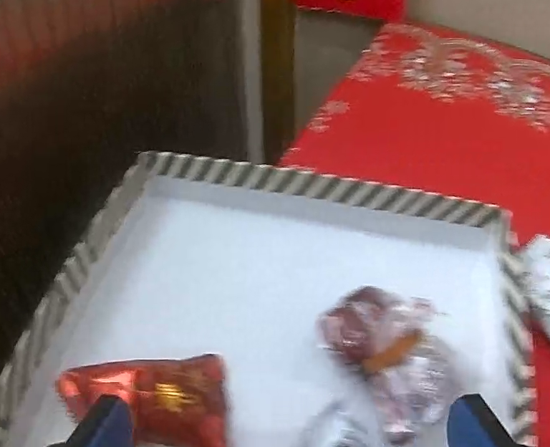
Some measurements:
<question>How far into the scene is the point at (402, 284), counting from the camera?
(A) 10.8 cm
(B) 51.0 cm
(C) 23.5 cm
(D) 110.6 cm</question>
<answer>C</answer>
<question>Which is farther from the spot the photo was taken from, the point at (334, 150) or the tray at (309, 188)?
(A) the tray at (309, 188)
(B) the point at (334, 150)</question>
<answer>B</answer>
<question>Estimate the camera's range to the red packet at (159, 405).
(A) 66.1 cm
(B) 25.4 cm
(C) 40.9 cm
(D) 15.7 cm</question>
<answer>D</answer>
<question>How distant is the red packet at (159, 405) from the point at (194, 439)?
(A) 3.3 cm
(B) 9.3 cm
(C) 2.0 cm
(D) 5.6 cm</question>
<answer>C</answer>
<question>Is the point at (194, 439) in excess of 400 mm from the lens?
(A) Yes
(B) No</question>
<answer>B</answer>
